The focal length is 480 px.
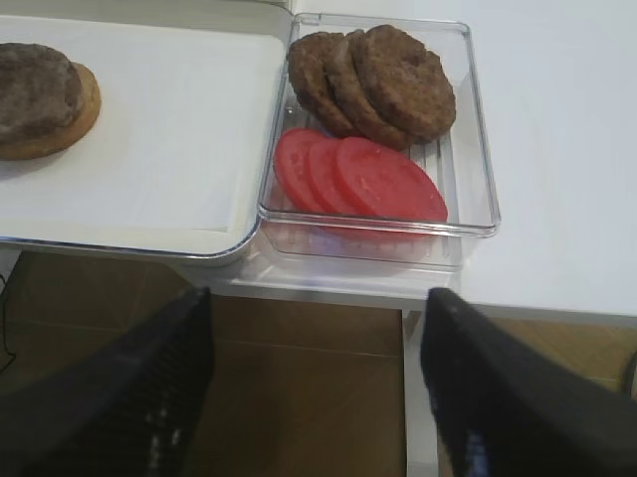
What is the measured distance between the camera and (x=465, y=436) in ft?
0.309

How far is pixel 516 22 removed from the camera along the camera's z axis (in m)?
0.459

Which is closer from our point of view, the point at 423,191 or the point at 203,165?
the point at 423,191

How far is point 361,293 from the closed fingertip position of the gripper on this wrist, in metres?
0.174

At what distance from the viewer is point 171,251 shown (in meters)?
0.277

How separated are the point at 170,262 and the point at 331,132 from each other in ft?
0.439

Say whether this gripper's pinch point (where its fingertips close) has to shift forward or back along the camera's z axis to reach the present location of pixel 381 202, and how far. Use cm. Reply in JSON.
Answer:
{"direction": "forward", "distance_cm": 16.5}

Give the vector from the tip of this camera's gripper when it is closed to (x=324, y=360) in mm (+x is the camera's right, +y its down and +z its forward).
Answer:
(9, 288, 990)

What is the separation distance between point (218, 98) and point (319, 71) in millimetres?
97

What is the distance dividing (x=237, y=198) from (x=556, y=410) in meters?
0.280

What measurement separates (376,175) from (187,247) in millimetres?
125

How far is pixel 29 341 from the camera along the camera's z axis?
1.111 meters

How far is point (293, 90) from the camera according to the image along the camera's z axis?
34.0cm

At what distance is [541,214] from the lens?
334 millimetres

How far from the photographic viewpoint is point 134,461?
0.247ft

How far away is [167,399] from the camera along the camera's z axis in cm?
9.1

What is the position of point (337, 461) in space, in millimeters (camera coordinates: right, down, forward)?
(34, 483, 992)

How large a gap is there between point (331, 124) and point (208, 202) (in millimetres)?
97

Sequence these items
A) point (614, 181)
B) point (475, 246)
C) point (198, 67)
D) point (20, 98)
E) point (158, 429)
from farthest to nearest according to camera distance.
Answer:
1. point (198, 67)
2. point (614, 181)
3. point (20, 98)
4. point (475, 246)
5. point (158, 429)

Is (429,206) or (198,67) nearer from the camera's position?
(429,206)

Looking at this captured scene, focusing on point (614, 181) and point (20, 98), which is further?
point (614, 181)

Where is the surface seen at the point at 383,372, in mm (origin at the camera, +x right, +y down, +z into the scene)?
(141, 336, 1100)

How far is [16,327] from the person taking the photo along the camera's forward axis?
3.713 feet

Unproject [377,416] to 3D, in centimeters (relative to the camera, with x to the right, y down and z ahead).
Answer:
(12.1, 41.4, 104.5)

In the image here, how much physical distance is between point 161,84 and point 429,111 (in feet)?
0.693

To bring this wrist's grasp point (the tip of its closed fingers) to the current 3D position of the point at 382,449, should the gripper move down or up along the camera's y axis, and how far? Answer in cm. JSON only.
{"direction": "down", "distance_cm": 44.2}

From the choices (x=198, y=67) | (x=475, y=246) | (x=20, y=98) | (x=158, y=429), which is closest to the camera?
(x=158, y=429)
